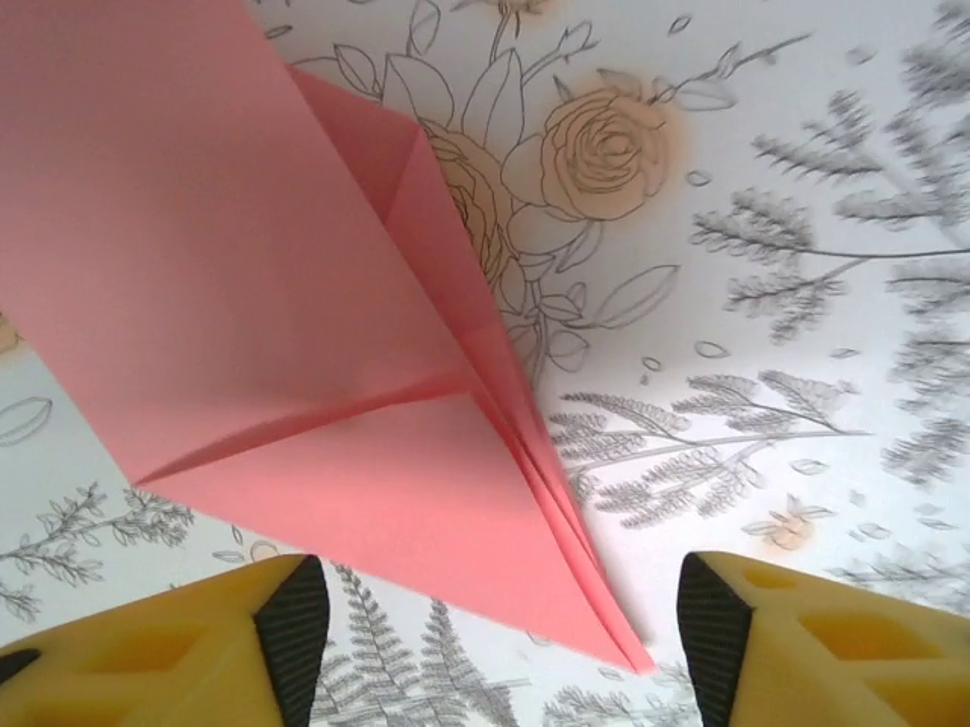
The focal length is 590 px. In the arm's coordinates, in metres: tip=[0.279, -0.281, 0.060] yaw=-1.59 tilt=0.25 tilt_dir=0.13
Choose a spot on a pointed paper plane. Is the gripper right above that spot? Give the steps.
Pointed paper plane: pixel (303, 379)
Spot straight below the gripper: (506, 473)
Offset right in the image ≈ -0.045 m
Offset up in the image ≈ 0.023 m
Image right, in the arm's axes = (cos(yaw), sin(yaw)) = (cos(-1.59), sin(-1.59)) = (-0.019, -1.000)
Image up, in the arm's axes = (-sin(yaw), cos(yaw)) = (1.000, -0.019)
Move = offset right * image right + offset up * image up = -0.045 * (-0.019, -1.000) + 0.023 * (1.000, -0.019) = (0.024, 0.045) m
Target = tip + move = (0.279, -0.281) + (0.024, 0.045) = (0.303, -0.236) m
Length of the move = sqrt(0.024^2 + 0.045^2) = 0.051 m
Lined up (within 0.02 m)? 0.051 >= 0.02, so no
